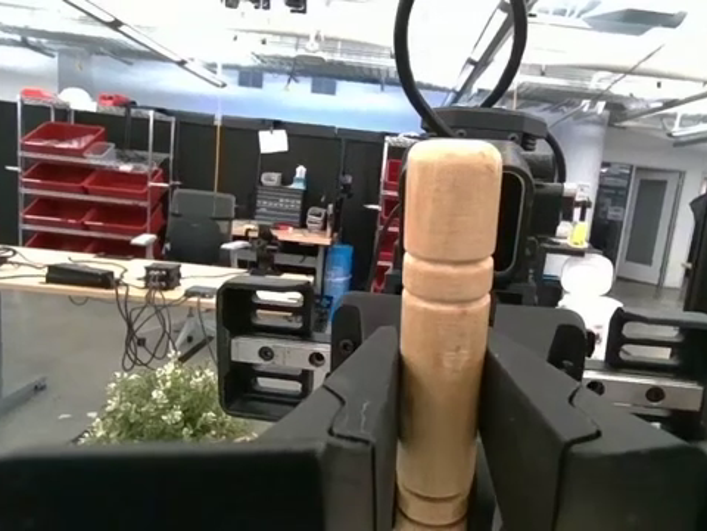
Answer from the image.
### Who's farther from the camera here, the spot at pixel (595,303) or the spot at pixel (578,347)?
the spot at pixel (595,303)

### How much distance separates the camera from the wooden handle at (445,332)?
8 cm

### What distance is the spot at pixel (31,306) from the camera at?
415 cm

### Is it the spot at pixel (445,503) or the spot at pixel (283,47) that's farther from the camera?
the spot at pixel (283,47)

